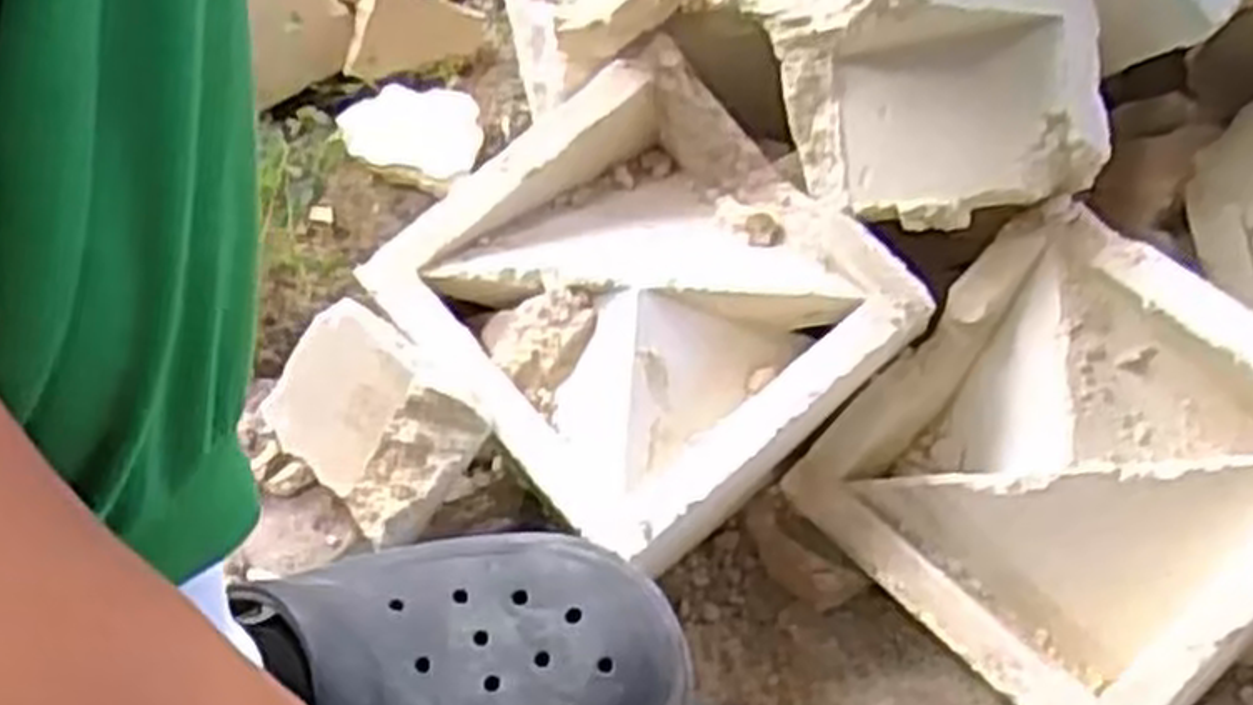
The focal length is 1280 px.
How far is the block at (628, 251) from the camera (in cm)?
63.1
